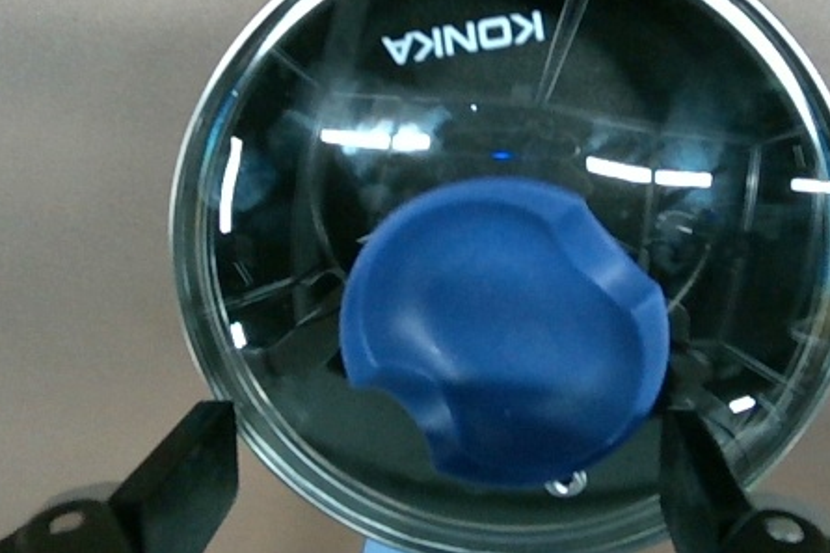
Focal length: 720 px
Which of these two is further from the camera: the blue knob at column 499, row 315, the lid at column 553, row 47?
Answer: the lid
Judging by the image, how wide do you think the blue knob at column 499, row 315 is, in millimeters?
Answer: 60 millimeters
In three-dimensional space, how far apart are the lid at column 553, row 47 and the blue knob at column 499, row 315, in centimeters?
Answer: 7.3 centimeters
